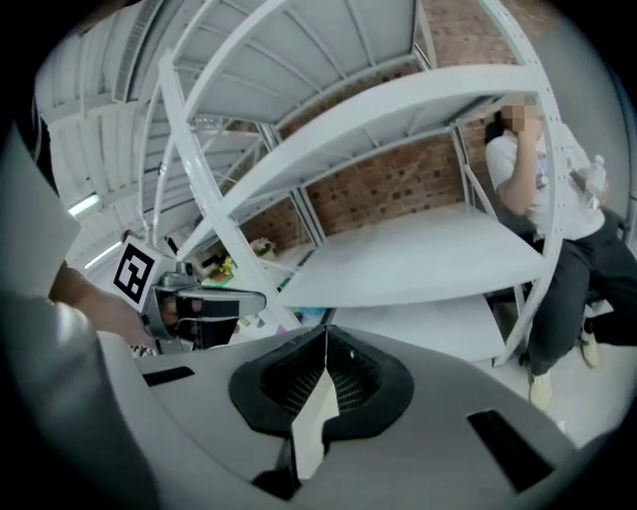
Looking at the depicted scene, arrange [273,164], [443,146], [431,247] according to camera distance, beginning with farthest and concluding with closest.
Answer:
[443,146] > [431,247] > [273,164]

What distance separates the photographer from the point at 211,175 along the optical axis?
0.436 metres

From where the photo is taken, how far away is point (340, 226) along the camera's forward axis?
1.071m

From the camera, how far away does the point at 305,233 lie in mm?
1237

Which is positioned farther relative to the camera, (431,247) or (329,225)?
(329,225)

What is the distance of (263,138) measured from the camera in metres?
0.825

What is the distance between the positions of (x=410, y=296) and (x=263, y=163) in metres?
0.511

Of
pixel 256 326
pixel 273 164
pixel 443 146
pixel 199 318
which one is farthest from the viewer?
pixel 256 326

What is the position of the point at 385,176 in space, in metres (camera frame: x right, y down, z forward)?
(0.376, -0.452, 0.796)

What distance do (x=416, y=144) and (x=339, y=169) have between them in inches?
18.20

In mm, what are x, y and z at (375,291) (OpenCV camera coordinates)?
(153, 111, 409)

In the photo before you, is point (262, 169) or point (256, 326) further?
point (256, 326)

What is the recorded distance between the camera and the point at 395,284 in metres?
0.395

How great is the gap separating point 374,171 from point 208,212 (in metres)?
0.880

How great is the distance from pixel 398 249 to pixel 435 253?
0.470 feet

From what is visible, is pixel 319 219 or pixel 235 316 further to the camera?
pixel 319 219

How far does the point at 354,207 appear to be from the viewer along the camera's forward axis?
0.964 m

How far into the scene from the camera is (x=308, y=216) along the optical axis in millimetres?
1027

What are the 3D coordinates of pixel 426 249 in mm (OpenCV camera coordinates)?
(363, -11, 461)

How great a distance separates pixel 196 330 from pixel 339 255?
24.82 inches

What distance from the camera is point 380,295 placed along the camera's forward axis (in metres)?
0.395

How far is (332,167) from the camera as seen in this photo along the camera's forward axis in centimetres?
79.9

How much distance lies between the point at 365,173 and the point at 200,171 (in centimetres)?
84.1
